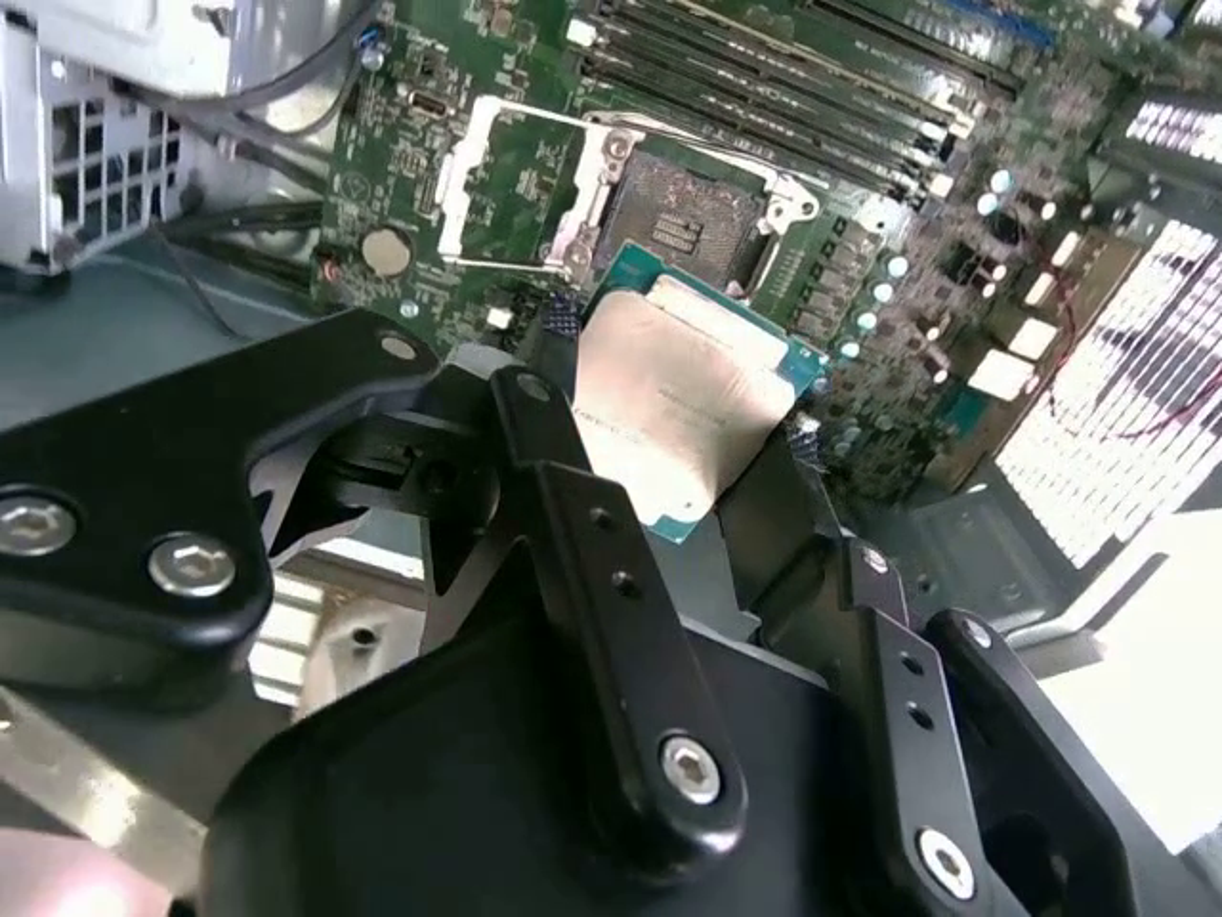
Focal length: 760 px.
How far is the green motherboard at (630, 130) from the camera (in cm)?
30.6
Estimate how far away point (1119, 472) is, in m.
0.261
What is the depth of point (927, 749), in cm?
7.9
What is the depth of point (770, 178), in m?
0.307
